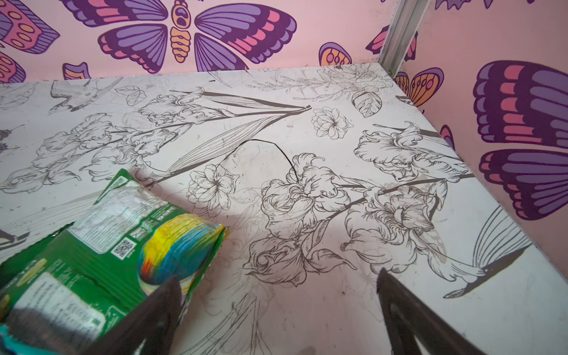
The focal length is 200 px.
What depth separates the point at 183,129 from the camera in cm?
27.2

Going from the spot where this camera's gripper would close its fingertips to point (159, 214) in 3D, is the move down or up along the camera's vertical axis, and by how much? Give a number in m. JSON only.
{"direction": "up", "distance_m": 0.018}

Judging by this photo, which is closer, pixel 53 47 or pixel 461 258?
pixel 461 258

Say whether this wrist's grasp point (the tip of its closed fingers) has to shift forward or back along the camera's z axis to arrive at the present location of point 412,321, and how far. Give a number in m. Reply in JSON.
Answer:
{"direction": "back", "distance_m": 0.023}

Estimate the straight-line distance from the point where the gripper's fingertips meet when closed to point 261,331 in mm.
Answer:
75

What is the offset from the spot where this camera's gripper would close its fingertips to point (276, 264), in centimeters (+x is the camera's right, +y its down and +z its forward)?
(-0.1, 2.3, 7.5)

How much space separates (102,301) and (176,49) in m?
0.383

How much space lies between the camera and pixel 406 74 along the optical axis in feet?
1.300

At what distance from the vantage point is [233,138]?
0.857ft

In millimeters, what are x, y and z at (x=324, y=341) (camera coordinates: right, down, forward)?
(33, 111, 140)

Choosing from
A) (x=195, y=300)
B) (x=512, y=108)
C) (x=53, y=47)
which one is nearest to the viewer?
(x=195, y=300)

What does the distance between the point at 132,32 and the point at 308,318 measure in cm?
46.4

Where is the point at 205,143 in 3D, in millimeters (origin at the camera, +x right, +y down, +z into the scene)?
(-93, -35, 256)

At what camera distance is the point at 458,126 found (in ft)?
0.993

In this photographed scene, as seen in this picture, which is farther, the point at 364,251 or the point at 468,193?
the point at 468,193

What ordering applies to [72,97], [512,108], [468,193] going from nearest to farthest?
[468,193]
[512,108]
[72,97]

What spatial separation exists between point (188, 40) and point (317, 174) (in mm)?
331

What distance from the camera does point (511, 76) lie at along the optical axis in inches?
9.24

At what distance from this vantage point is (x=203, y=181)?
8.68 inches

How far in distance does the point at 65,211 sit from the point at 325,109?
0.324 m

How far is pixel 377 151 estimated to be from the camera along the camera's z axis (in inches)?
9.77

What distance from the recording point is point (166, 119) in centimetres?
28.4

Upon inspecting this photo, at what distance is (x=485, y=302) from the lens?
154 mm

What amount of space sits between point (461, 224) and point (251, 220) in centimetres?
20.2

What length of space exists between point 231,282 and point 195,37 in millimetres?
382

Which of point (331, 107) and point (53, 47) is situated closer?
point (331, 107)

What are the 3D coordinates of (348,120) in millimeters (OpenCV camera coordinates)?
(99, -69, 284)
